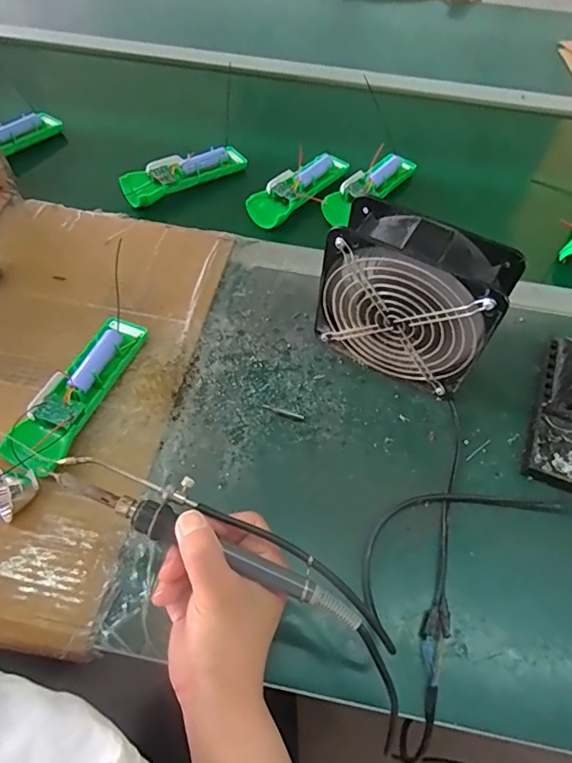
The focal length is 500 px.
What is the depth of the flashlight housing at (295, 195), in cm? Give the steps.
Edge pixels: (253, 222), (338, 158)
Actual size ≈ 13.7 cm
Size in pixels = √((338 - 253)² + (222 - 158)²) = 106 px
Depth = focal length × actual size / size in pixels = 500 × 13.7 / 106 = 64.6 cm
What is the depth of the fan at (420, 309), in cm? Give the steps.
Edge pixels: (324, 248), (502, 320)
Actual size ≈ 17.3 cm
Size in pixels = √((502 - 324)² + (320 - 248)²) = 192 px
Depth = focal length × actual size / size in pixels = 500 × 17.3 / 192 = 45.1 cm
